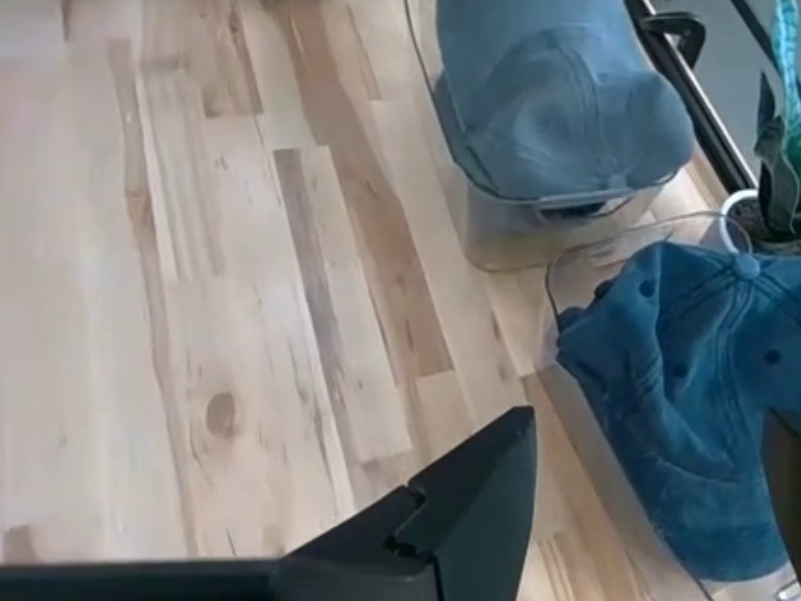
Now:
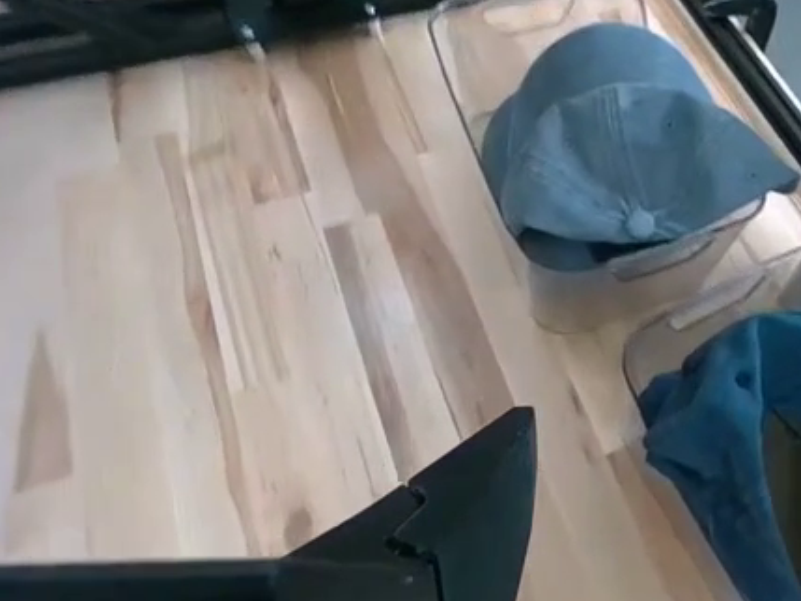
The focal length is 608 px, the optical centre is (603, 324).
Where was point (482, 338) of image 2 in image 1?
[416, 266]
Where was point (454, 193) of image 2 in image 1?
[403, 139]
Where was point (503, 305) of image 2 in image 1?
[438, 240]
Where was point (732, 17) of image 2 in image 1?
[667, 35]
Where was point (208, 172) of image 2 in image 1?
[159, 81]
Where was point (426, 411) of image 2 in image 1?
[357, 321]
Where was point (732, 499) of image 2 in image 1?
[627, 395]
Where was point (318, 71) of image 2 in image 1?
[280, 11]
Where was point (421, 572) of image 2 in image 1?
on the gripper
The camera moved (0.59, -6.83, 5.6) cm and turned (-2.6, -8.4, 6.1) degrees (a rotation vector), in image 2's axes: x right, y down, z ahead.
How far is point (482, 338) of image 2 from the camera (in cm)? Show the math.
In image 1: (416, 266)
Lens distortion: small
Without the rotation = (416, 266) rotated by (2.6, 8.4, -6.1) degrees = (503, 255)
Shift in y = 255 − 338 = -83 px
Pixels from centre = 255 − 324 = -69 px
Depth = (focal length × move down − pixels from centre × move ahead) / shift = (608 × (-6.83) − (-69) × 5.6) / (-83) = (-4152.64 − (-386.4)) / (-83) = -3766.24 / (-83) = 45.4 cm
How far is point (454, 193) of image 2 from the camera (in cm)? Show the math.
In image 1: (403, 139)
Lens distortion: small
Without the rotation = (403, 139) rotated by (2.6, 8.4, -6.1) degrees = (476, 133)
Shift in y = 133 − 193 = -60 px
Pixels from centre = 133 − 324 = -191 px
Depth = (focal length × move down − pixels from centre × move ahead) / shift = (608 × (-6.83) − (-191) × 5.6) / (-60) = (-4152.64 − (-1069.6)) / (-60) = -3083.04 / (-60) = 51.4 cm
